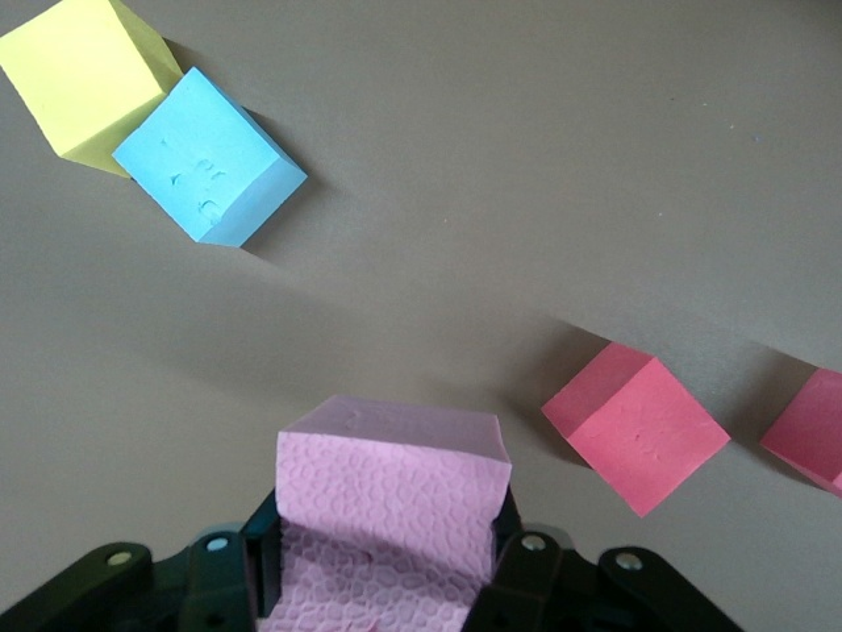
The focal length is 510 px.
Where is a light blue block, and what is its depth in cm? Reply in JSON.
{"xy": [200, 154], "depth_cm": 24.9}
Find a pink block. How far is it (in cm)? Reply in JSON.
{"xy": [626, 415], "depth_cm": 25.7}
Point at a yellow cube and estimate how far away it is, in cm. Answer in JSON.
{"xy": [88, 66], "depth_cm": 24.5}
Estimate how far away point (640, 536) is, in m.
0.327
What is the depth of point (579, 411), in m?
0.273
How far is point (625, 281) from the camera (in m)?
0.310
